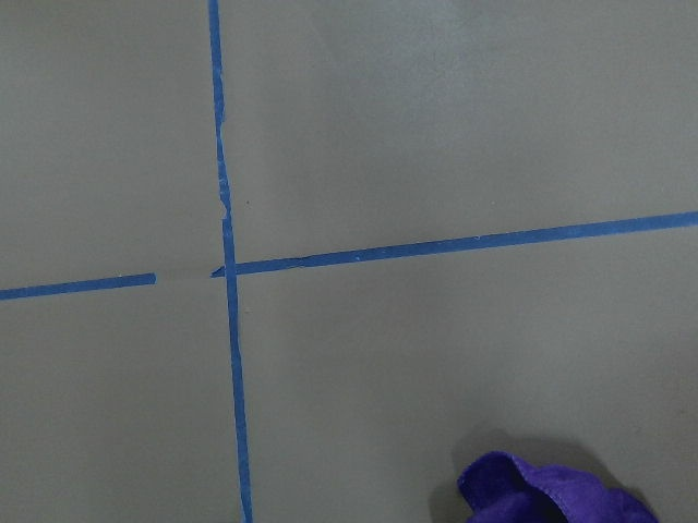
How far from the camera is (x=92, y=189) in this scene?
0.472 meters

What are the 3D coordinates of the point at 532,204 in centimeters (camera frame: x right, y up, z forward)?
(14.2, 4.3, 39.3)

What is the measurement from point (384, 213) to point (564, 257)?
0.144 meters

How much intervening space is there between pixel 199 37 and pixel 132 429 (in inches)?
14.15

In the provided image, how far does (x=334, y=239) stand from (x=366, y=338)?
0.285 ft

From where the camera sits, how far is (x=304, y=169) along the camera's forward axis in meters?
0.432

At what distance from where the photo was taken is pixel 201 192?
450 millimetres

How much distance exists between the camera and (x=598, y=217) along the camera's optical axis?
0.383 m

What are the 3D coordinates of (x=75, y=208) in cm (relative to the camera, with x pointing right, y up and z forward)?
(-25.8, 4.8, 47.4)

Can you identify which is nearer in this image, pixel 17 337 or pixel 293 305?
pixel 293 305

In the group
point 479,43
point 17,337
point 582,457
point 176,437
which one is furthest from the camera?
point 17,337

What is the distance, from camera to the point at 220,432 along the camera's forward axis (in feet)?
1.421

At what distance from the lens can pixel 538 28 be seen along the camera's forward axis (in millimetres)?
400

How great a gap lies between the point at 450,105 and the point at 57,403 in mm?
443

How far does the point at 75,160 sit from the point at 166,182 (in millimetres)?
99

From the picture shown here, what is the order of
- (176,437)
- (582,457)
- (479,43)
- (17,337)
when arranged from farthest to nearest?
(17,337), (176,437), (479,43), (582,457)

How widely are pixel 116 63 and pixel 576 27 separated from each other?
406mm

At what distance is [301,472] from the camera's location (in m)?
0.417

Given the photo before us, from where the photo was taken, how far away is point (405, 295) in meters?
0.409

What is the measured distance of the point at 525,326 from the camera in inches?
15.33

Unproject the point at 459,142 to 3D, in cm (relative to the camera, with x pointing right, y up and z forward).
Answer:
(8.8, 9.5, 40.7)

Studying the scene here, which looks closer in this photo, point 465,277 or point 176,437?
point 465,277

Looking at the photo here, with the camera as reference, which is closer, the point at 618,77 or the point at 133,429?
the point at 618,77
